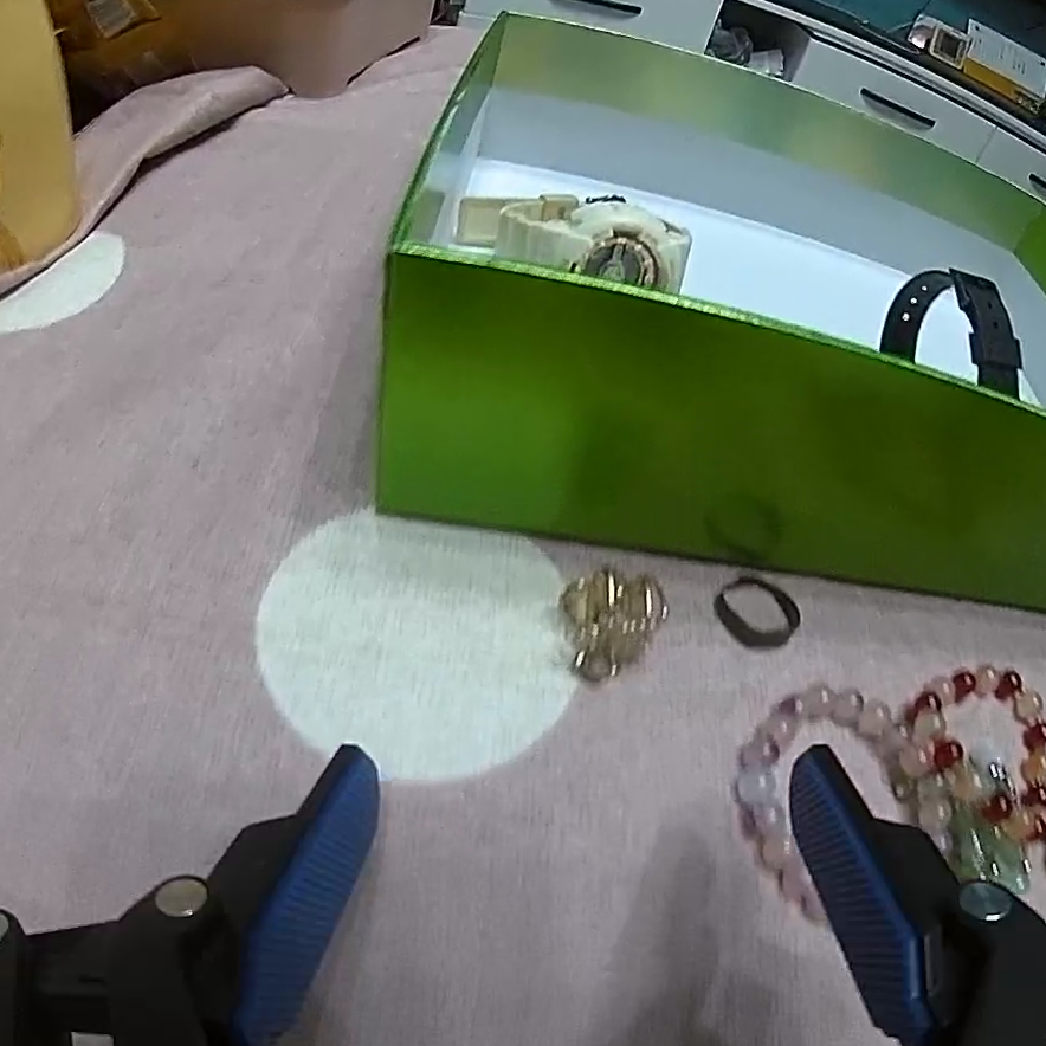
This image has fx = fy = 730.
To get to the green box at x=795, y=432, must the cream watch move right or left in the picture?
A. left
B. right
B
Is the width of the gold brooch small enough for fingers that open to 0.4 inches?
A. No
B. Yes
A
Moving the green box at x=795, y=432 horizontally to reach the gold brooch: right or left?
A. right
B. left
B
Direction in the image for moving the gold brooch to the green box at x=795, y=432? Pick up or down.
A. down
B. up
B
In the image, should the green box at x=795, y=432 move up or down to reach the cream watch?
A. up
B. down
A
